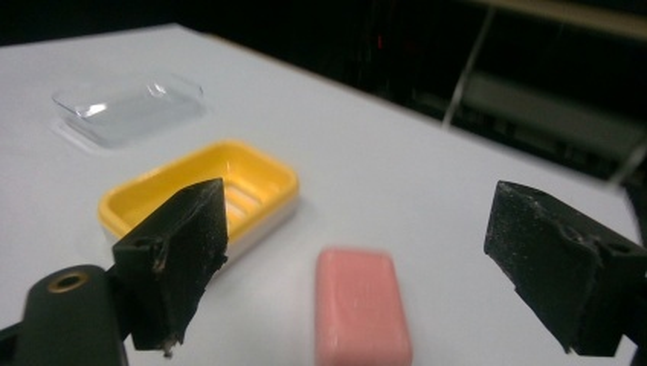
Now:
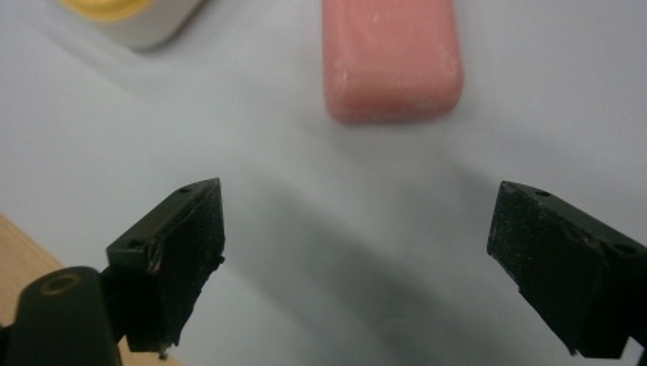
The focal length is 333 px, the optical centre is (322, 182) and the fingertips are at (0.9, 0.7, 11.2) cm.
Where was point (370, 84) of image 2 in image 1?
[352, 350]
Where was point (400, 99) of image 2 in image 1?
[372, 363]
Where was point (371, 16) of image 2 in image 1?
[352, 302]
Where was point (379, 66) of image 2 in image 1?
[359, 338]
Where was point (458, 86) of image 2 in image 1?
[409, 358]
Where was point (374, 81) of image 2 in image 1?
[356, 349]
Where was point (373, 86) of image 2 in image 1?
[355, 352]
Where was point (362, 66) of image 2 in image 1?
[347, 335]
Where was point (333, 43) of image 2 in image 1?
[327, 317]
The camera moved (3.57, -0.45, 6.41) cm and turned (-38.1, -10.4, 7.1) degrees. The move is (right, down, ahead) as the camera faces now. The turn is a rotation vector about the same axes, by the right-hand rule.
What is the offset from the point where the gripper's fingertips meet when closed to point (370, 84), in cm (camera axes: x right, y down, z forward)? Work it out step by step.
Same point in image 1: (352, 350)
Lens distortion: small
With the camera's turn undone = (352, 350) rotated by (38.1, 10.4, -7.1) degrees = (417, 108)
Parallax in x = 417 - 370 = 47 px
Pixels from centre = 417 - 322 = 95 px
Depth = (focal length * move right - pixels from centre * move ahead) / parallax = (333 * 3.57 - 95 * 6.41) / 47 = (1188.81 - 608.95) / 47 = 579.86 / 47 = 12.3 cm
Right of the camera = (x - centre x) * depth / focal length = (370 - 322) * 12.3 / 333 = 1.8 cm
Down from the camera = (y - centre y) * depth / focal length = (84 - 182) * 12.3 / 333 = -3.6 cm
From the fingertips = (right, down, depth) - fingertips = (1.8, -3.6, 12.3) - (0.9, 0.7, 11.2) = (0.9, -4.3, 1.1) cm
Would the fingertips close on that exact spot? no
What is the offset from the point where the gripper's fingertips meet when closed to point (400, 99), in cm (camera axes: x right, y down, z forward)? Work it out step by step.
Same point in image 1: (372, 363)
Lens distortion: small
With the camera's turn undone = (372, 363) rotated by (38.1, 10.4, -7.1) degrees = (437, 117)
Parallax in x = 437 - 400 = 37 px
Pixels from centre = 437 - 322 = 115 px
Depth = (focal length * move right - pixels from centre * move ahead) / parallax = (333 * 3.57 - 115 * 6.41) / 37 = (1188.81 - 737.15) / 37 = 451.66 / 37 = 12.2 cm
Right of the camera = (x - centre x) * depth / focal length = (400 - 322) * 12.2 / 333 = 2.9 cm
Down from the camera = (y - centre y) * depth / focal length = (99 - 182) * 12.2 / 333 = -3.0 cm
From the fingertips = (right, down, depth) - fingertips = (2.9, -3.0, 12.2) - (0.9, 0.7, 11.2) = (2.0, -3.7, 1.0) cm
Would the fingertips close on that exact spot? no
